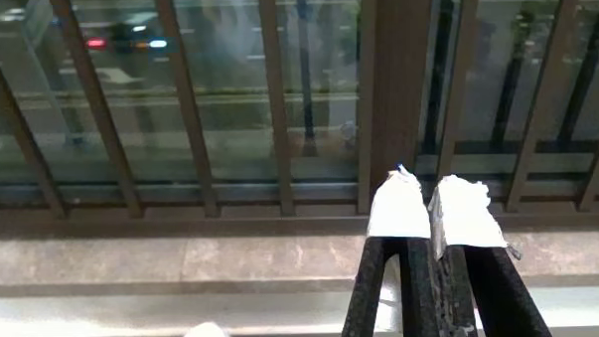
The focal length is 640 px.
Is the distance from the camera to the surface at (589, 110) smaller than the distance from the camera to the surface at (172, 272)? Answer yes or no.
Yes
in the picture how much farther away the surface at (203, 284) is than the surface at (12, 51)
I need it in millimeters.
173
Measure how far the surface at (577, 122) and the surface at (203, 284) are from each other. I need it in millimeters.
673
Tell me the distance from the camera to the surface at (577, 122). I need it in millimeters.
977
